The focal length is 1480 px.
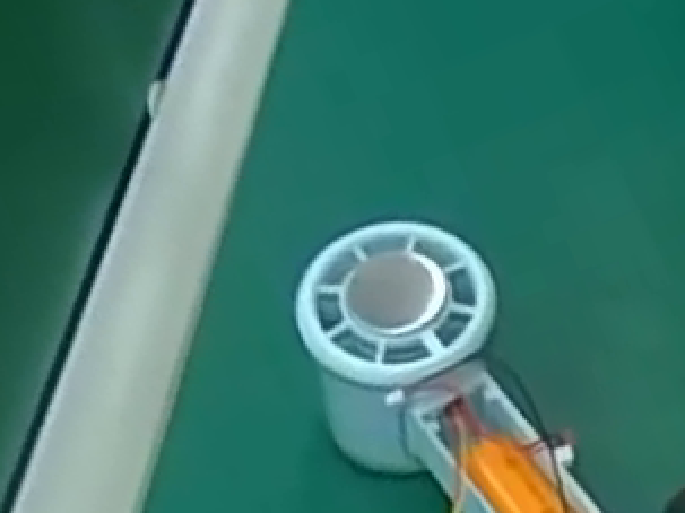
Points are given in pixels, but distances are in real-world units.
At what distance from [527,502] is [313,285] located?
0.295ft

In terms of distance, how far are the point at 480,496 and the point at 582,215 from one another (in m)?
0.343

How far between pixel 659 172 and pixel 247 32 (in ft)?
0.748

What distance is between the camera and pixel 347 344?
42.9 centimetres

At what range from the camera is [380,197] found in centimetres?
68.4

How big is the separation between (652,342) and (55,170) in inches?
21.81

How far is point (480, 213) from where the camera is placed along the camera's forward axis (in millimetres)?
713

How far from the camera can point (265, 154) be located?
2.140 ft

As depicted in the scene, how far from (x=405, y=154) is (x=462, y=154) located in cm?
3.1

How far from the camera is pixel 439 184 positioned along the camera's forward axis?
0.693 meters

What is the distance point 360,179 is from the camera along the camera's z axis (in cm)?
67.6

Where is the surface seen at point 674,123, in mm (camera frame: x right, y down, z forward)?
(164, -66, 720)

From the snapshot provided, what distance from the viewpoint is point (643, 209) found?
2.431ft

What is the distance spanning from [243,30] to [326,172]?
0.500 feet

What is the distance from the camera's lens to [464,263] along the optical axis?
436 millimetres

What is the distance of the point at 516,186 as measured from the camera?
0.711 meters

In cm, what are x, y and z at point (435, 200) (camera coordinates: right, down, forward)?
(4.4, -2.7, 69.7)

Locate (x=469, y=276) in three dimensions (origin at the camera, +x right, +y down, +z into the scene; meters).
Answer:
(0.037, 0.006, 0.434)

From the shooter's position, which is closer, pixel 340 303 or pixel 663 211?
pixel 340 303
